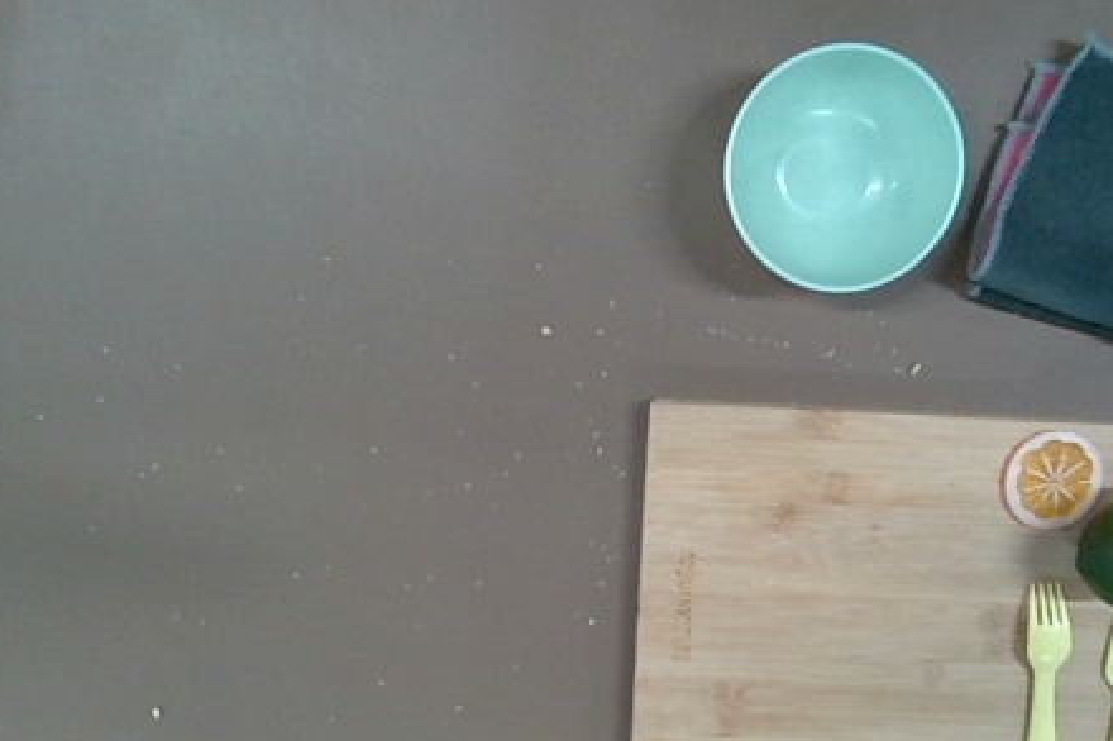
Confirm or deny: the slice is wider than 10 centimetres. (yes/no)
No.
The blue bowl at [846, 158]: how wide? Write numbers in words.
Twelve centimetres.
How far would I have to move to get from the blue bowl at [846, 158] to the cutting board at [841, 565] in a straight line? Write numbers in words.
Twenty-three centimetres.
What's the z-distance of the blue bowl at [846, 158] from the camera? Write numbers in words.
Fifty-two centimetres.
